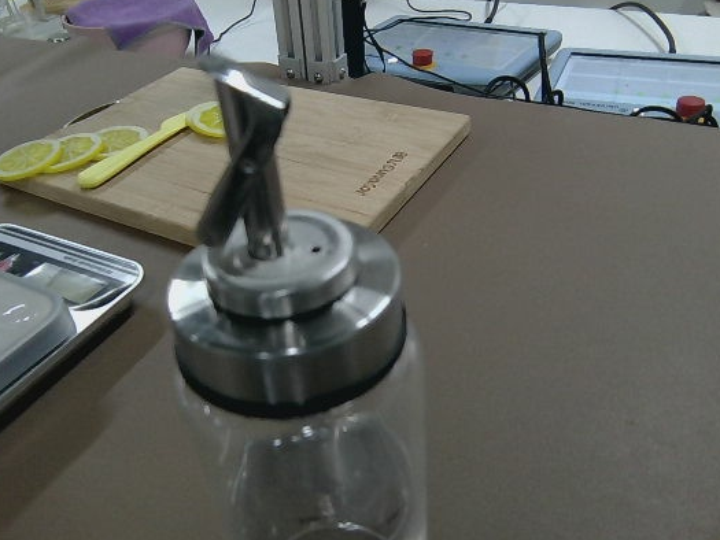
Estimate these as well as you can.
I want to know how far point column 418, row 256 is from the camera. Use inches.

Approximately 16.3 inches

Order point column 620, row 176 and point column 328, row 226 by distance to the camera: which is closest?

Point column 328, row 226

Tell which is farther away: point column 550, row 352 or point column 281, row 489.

Point column 550, row 352

